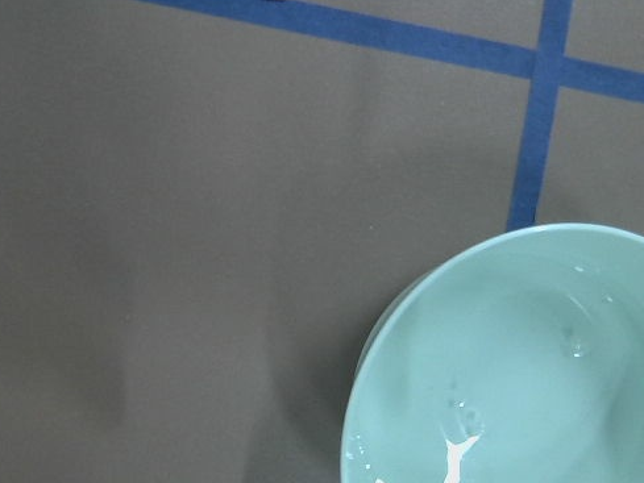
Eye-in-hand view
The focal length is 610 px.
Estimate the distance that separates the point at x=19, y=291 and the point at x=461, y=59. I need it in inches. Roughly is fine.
6 in

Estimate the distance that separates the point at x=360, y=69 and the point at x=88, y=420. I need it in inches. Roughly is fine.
6 in

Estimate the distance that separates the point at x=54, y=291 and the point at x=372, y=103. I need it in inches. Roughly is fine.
5 in

